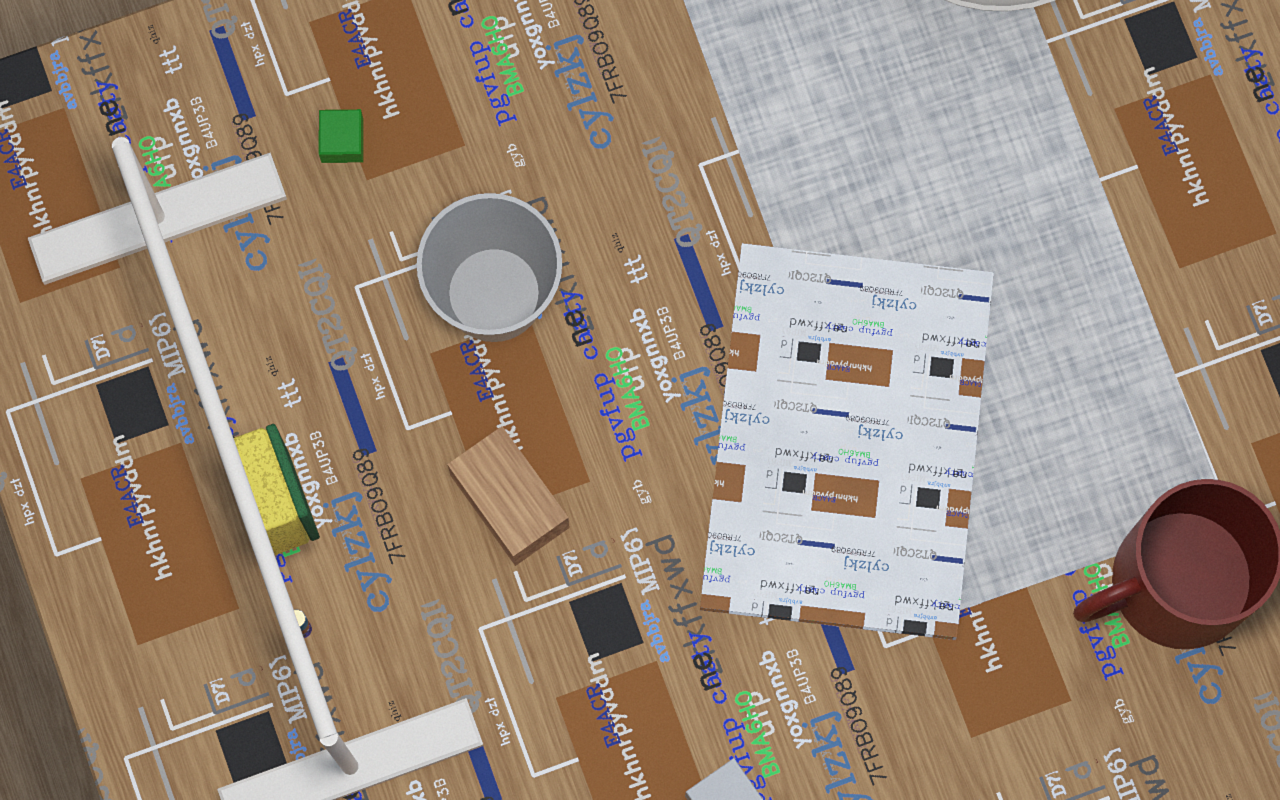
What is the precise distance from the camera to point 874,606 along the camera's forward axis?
7.285 feet

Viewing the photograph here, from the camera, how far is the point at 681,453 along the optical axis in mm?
2252

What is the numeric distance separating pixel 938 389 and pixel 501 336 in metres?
0.27

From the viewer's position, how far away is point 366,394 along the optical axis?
88.92 inches

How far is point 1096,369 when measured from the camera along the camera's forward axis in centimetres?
226.3

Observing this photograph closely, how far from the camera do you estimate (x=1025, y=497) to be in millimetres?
2247

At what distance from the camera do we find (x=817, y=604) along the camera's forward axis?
2.22 meters

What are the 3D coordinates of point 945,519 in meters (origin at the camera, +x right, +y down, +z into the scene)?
(0.188, 0.073, 2.231)

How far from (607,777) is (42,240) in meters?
0.48

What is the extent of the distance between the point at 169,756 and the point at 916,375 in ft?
1.69

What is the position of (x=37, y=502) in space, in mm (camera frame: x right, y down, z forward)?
(-372, 63, 2244)

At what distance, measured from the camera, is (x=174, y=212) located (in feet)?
7.45

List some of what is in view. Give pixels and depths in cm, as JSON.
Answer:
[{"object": "book", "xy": [847, 442], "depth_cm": 224.1}, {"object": "block", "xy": [341, 136], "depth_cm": 226.8}]

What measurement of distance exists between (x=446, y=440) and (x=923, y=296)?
1.015 feet

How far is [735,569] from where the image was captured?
222.5cm
